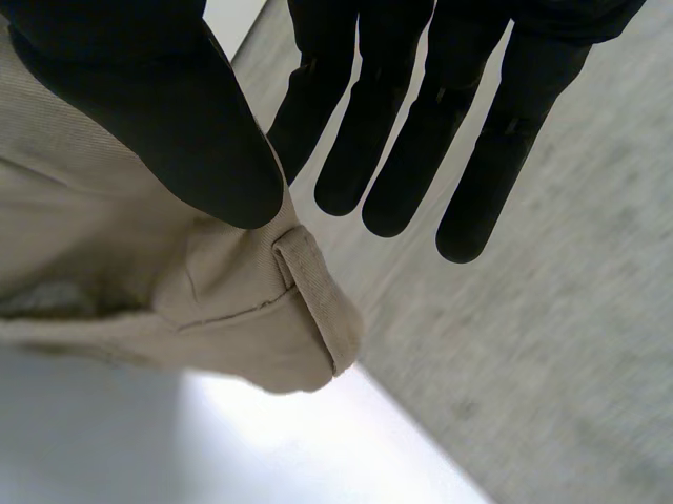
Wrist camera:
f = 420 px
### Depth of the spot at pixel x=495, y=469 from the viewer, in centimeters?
About 54.6 centimeters.

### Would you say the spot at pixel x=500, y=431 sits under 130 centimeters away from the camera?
yes

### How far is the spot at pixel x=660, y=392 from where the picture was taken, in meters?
It's about 0.472 meters away.

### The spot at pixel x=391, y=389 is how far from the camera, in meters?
Roughly 0.630 meters from the viewpoint.

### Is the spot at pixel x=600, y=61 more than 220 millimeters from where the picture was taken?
yes

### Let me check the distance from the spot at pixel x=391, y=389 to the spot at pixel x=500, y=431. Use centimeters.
That's roughly 15.9 centimeters.

